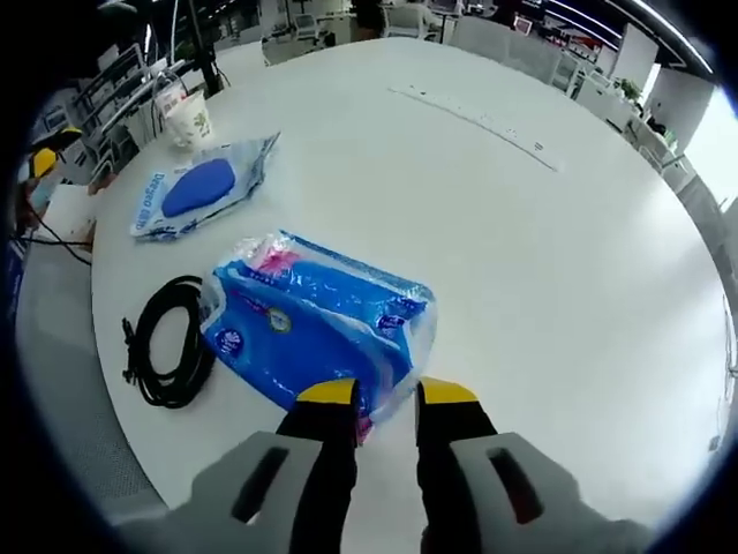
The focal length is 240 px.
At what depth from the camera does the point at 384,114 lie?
0.296 m

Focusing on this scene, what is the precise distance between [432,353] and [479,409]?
3.16 inches

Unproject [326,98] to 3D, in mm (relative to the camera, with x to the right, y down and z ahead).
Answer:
(-89, -288, 329)

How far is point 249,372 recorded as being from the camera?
126mm

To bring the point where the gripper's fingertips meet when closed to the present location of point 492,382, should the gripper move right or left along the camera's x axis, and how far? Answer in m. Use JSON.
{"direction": "right", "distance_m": 0.068}

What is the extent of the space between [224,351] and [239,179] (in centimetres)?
18.8

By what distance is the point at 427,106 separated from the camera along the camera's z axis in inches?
12.37

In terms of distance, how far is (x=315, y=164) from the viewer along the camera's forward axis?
0.797ft

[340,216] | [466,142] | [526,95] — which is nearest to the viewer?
[340,216]

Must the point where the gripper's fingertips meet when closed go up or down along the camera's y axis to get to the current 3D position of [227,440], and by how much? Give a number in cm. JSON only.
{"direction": "down", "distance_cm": 7.0}

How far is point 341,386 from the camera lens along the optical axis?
95mm

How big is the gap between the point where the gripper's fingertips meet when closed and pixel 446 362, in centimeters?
4.3

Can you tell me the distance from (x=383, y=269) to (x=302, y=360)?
0.090 metres

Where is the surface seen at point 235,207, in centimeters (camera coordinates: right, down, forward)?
(-14.4, -6.3, 20.8)

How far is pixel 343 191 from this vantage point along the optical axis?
223 mm

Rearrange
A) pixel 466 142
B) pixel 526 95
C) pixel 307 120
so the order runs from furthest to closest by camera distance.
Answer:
pixel 526 95, pixel 307 120, pixel 466 142

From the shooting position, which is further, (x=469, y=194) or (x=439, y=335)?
(x=469, y=194)

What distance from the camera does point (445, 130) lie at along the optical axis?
279 mm

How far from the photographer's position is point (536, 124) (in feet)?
1.061

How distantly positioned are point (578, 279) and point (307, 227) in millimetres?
262

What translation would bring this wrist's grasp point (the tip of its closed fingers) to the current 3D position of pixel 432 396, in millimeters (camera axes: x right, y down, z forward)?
(10, -4, -39)

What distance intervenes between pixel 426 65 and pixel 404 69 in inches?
3.71

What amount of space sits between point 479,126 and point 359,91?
0.213 metres

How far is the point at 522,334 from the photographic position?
160 mm

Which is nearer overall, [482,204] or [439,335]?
[439,335]

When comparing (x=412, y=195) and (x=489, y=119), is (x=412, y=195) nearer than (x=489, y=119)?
Yes

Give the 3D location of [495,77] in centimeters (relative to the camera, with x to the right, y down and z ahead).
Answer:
(30.9, -51.7, 44.6)
